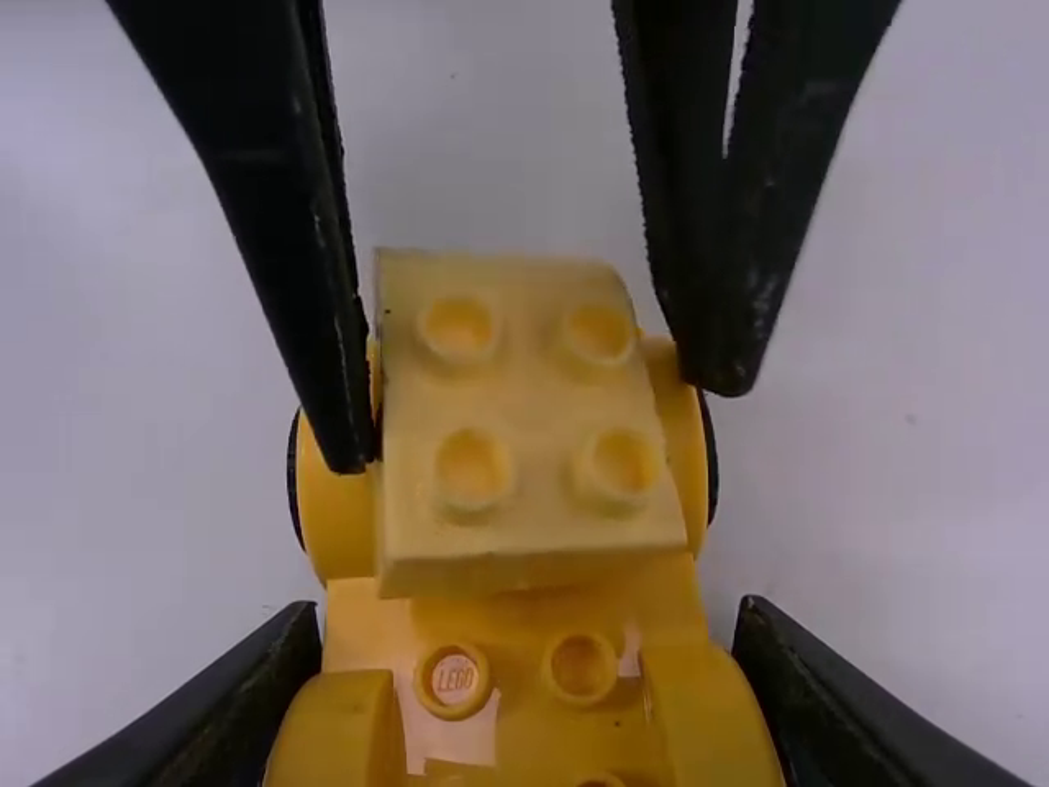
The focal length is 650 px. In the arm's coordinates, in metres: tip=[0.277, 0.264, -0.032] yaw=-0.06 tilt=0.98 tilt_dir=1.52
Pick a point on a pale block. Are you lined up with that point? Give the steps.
Pale block: pixel (510, 402)
Where the gripper would land if it went straight down: (531, 636)
Gap right in the picture ≈ -0.002 m
Gap up in the picture ≈ 0.019 m
Picture right, in the arm's axes = (cos(yaw), sin(yaw)) = (cos(-0.06), sin(-0.06)) = (0.998, -0.060)
Picture up, in the arm's axes = (-sin(yaw), cos(yaw)) = (0.060, 0.998)
Move = gap right × picture right + gap up × picture up = -0.002 × (0.998, -0.060) + 0.019 × (0.060, 0.998) = (-0.001, 0.019) m
Goal = tip + move = (0.277, 0.264) + (-0.001, 0.019) = (0.276, 0.283) m
Distance to move = √((-0.001)² + 0.019²) = 0.019 m
Lined up (within 0.02 m)? 0.019 < 0.02, so yes
